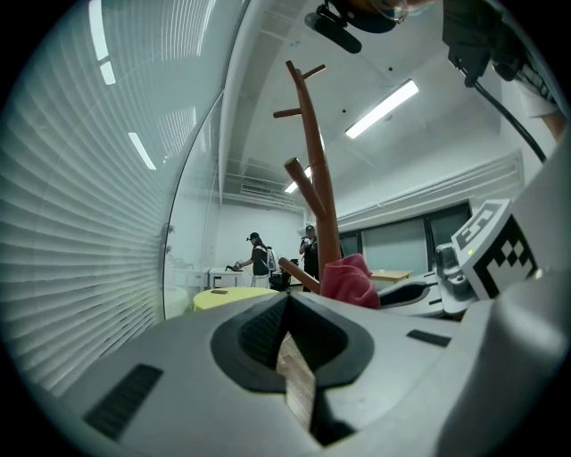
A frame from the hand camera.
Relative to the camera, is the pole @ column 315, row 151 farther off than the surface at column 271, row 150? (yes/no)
No
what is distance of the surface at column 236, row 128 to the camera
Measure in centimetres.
Around 208.5 cm.
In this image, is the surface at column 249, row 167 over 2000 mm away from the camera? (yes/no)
Yes
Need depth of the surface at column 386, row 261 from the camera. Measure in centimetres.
Roughly 287.2 cm from the viewpoint.
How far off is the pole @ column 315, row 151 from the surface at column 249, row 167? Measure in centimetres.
Just about 336.5 cm.
